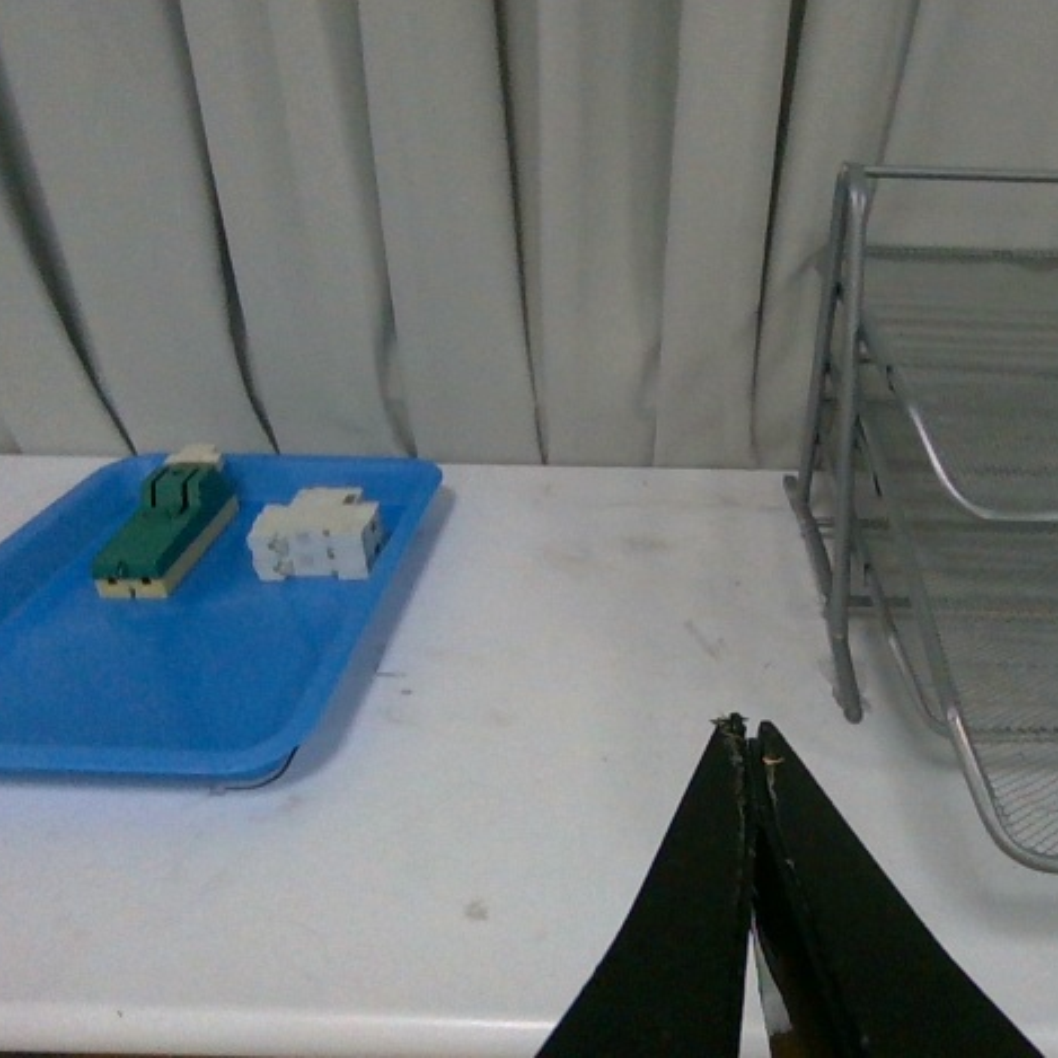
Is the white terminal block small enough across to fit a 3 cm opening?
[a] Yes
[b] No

[b] No

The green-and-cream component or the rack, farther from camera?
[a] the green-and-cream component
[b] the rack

[a] the green-and-cream component

